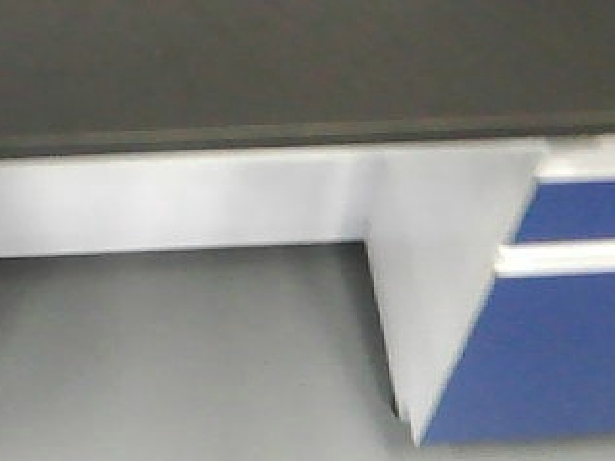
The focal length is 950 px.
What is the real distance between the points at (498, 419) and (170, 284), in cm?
54.5
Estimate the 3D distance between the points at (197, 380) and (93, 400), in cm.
15.1
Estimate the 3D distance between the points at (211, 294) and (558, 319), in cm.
63.9
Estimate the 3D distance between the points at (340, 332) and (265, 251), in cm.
16.5
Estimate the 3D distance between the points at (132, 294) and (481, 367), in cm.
61.1
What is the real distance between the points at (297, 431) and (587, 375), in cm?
43.3
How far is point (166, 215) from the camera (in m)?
1.374
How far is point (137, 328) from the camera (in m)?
1.439
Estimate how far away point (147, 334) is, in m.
1.434
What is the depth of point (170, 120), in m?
0.687
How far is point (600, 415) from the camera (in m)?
1.140
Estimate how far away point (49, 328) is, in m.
1.440
